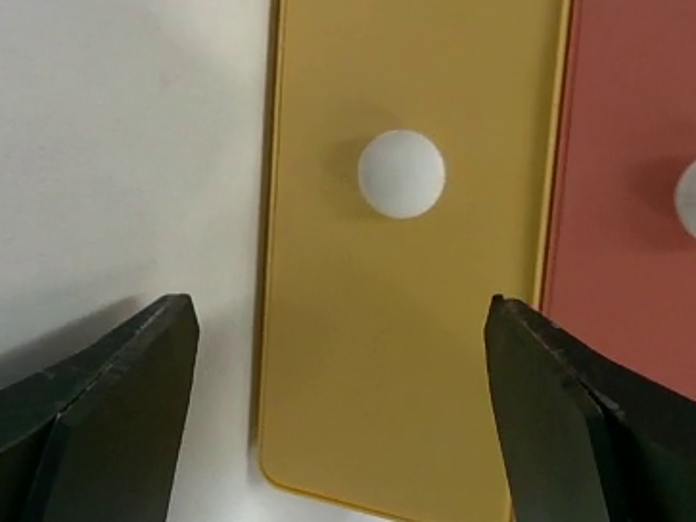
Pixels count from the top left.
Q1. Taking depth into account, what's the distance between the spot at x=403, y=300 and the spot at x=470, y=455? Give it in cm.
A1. about 4.2 cm

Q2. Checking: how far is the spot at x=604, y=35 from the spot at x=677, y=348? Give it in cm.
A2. about 7.4 cm

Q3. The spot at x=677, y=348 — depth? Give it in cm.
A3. about 17.5 cm

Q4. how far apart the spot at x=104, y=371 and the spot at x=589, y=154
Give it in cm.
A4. about 12.1 cm

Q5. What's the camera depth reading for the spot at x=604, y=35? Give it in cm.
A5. about 17.0 cm

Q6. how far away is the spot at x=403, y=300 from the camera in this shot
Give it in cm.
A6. about 19.2 cm

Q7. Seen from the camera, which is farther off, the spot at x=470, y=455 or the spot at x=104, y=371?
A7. the spot at x=470, y=455

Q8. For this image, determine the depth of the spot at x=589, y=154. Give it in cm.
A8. about 17.5 cm

